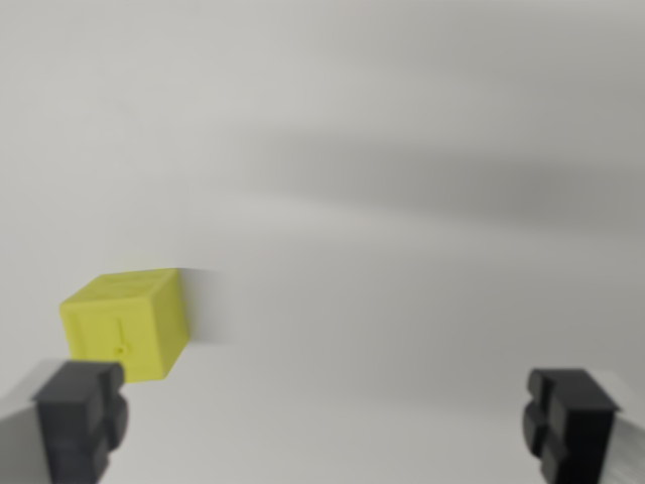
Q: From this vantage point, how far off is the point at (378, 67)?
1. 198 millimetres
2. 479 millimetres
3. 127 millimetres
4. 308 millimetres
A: 4
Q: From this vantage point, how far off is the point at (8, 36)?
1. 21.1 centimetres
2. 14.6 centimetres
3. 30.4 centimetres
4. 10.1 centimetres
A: 3
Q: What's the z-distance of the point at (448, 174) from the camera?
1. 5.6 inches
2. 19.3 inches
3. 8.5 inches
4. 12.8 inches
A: 4
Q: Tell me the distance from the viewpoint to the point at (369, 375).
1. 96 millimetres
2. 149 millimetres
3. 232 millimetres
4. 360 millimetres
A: 4
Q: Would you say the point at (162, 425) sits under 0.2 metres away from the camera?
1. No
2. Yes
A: 1
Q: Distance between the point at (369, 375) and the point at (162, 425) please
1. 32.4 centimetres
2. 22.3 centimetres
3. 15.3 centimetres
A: 3
